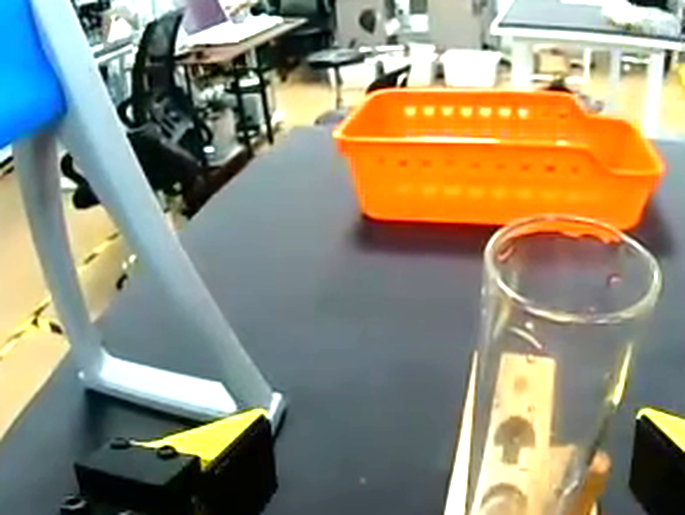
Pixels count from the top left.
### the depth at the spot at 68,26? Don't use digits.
eighteen centimetres

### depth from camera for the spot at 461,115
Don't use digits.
fifty-two centimetres

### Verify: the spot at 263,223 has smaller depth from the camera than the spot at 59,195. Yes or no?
no

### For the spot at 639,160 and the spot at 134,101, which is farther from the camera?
the spot at 134,101

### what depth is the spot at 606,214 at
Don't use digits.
thirty-nine centimetres

